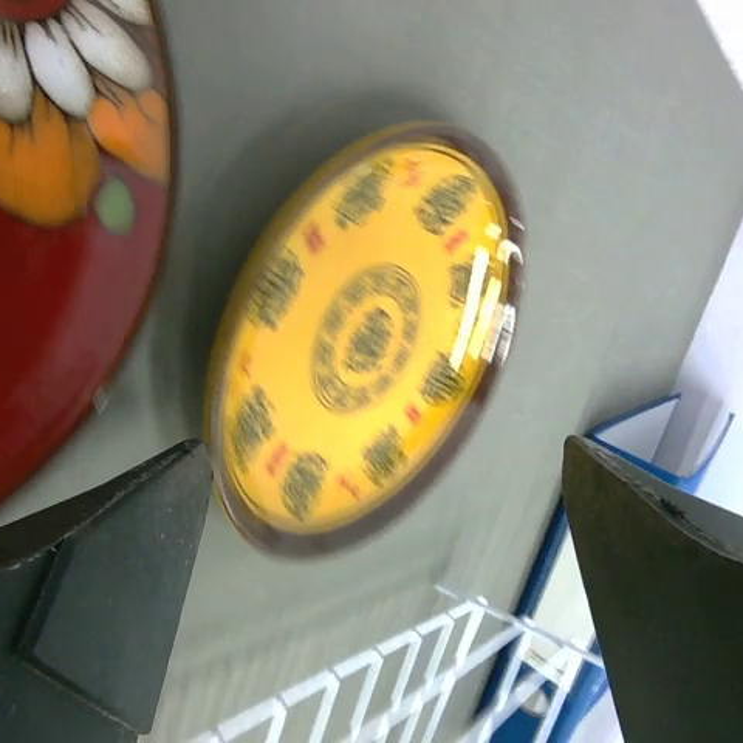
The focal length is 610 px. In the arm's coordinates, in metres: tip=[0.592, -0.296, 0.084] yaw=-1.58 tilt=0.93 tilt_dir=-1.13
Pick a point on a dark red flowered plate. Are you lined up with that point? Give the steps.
Dark red flowered plate: pixel (25, 135)
Where the gripper would land, going straight down: (261, 388)
Error right in the picture ≈ -0.049 m
Error up in the picture ≈ 0.076 m
Picture right, in the arm's axes = (cos(yaw), sin(yaw)) = (cos(-1.58), sin(-1.58)) = (-0.009, -1.000)
Picture up, in the arm's axes = (-sin(yaw), cos(yaw)) = (1.000, -0.009)
Move = error right × picture right + error up × picture up = -0.049 × (-0.009, -1.000) + 0.076 × (1.000, -0.009) = (0.076, 0.048) m
Target = tip + move = (0.592, -0.296) + (0.076, 0.048) = (0.668, -0.248) m
Distance to move = √(0.076² + 0.048²) = 0.090 m
Lined up (within 0.02 m)? 0.090 ≥ 0.02, so no
